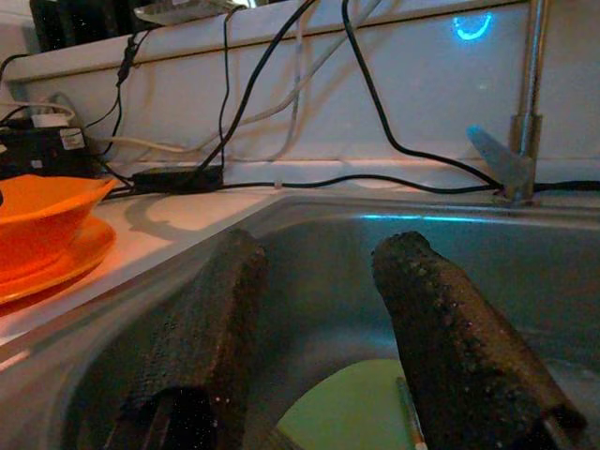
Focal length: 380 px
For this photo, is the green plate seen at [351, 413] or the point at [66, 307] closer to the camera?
The point at [66, 307], by the look of it.

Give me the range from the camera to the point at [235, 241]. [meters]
Around 0.093 meters.

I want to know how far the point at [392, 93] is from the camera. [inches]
Roughly 17.6 inches from the viewpoint.

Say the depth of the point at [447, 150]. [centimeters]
Roughly 44.6 centimeters.

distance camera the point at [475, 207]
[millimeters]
I'd say 379 millimeters.

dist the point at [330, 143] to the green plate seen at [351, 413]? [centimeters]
roughly 32.7 centimeters

